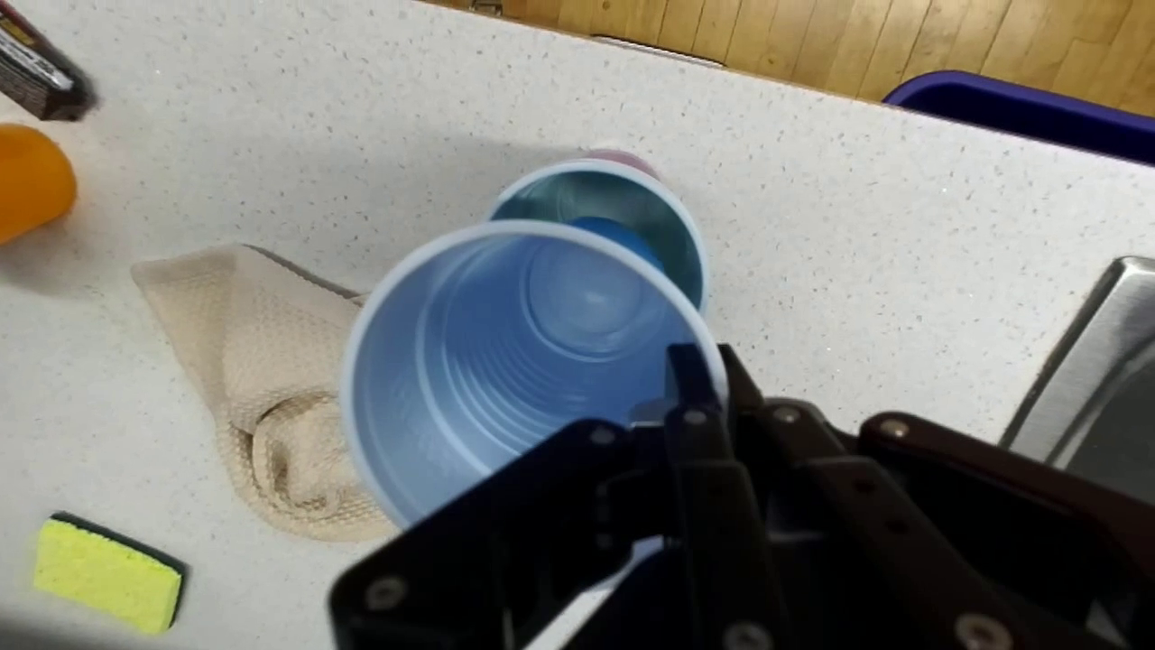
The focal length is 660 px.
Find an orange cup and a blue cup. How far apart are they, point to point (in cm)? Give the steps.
Orange cup: pixel (38, 179), depth: about 37.2 cm
Blue cup: pixel (519, 326), depth: about 24.2 cm
Offset across the image: about 29.4 cm
Depth offset = 37.2 - 24.2 = 13.0 cm
Distance = sqrt(offset across the image^2 + depth offset^2) = sqrt(29.4^2 + 13.0^2) = 32.1 cm
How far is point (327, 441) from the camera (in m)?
0.387
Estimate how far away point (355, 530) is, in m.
0.448
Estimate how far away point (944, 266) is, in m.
0.356
